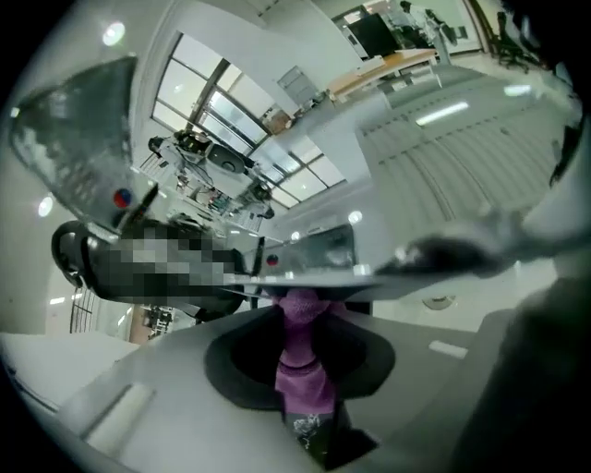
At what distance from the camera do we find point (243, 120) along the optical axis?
135.73 inches

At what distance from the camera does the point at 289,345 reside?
0.086m

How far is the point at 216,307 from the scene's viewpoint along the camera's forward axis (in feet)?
1.677

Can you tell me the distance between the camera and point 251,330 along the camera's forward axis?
64mm

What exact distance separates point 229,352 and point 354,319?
0.225 feet

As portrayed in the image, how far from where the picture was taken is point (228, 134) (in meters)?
3.815

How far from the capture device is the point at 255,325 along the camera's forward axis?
68 millimetres

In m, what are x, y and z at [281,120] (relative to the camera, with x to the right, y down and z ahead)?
(-0.382, -3.245, 3.216)

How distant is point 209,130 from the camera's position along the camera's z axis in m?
3.669

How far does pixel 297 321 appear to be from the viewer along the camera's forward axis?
8.7 cm

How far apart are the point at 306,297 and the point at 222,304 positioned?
1.947 ft

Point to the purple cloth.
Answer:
[302, 375]

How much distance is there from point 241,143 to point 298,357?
5.482 metres

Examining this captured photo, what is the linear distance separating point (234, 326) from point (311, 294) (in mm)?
53

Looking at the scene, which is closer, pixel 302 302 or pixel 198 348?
pixel 198 348

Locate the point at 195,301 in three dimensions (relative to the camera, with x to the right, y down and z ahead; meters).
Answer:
(-0.415, 0.271, 0.478)

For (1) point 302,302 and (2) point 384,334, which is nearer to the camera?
(2) point 384,334
